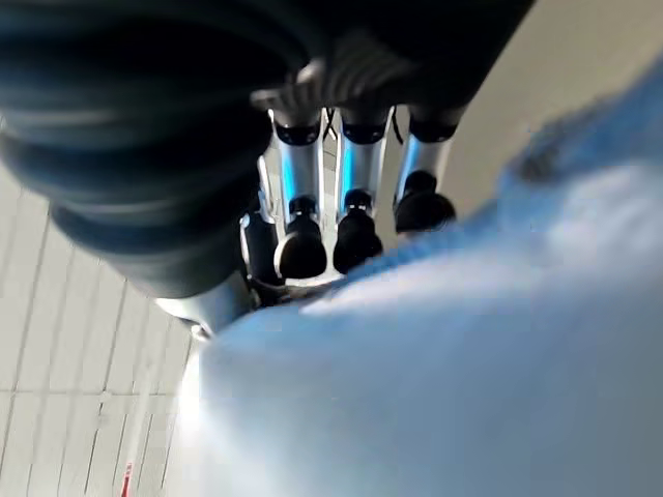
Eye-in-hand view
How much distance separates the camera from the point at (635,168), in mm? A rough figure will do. 82
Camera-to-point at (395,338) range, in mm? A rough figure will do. 63
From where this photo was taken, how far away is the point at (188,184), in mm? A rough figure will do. 60
